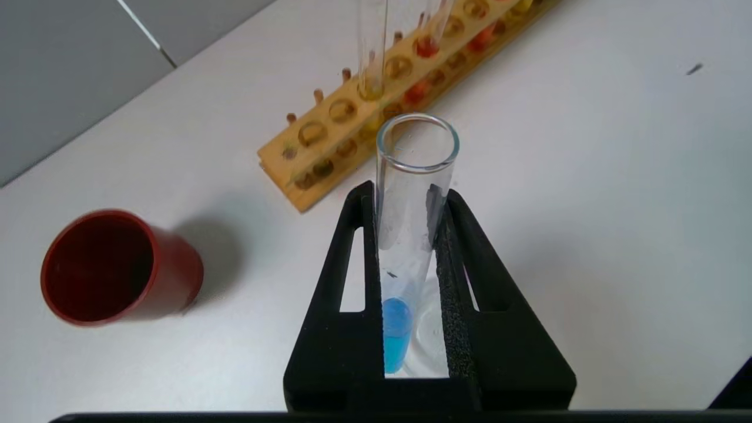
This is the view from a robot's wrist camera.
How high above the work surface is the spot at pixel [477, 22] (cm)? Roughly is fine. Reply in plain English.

The spot at pixel [477, 22] is 9 cm above the work surface.

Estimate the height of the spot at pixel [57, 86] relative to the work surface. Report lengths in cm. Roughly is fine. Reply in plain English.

Relative to the work surface, the height of the spot at pixel [57, 86] is 6 cm.

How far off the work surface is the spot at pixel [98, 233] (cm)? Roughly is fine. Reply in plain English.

Relative to the work surface, the height of the spot at pixel [98, 233] is 7 cm.

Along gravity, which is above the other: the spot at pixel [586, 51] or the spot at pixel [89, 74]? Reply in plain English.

The one that's higher is the spot at pixel [89, 74].

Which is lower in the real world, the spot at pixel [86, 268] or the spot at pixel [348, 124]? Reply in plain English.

Of the spot at pixel [86, 268] and the spot at pixel [348, 124], the spot at pixel [86, 268] is lower.

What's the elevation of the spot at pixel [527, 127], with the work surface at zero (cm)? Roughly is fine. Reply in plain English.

The spot at pixel [527, 127] is 0 cm above the work surface.

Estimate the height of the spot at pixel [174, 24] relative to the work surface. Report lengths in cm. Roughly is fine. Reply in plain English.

Relative to the work surface, the height of the spot at pixel [174, 24] is 5 cm.

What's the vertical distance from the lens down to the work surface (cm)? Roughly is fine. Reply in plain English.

The lens's height over the work surface is 35 cm.

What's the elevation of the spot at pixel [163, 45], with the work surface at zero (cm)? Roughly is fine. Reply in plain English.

Relative to the work surface, the height of the spot at pixel [163, 45] is 4 cm.

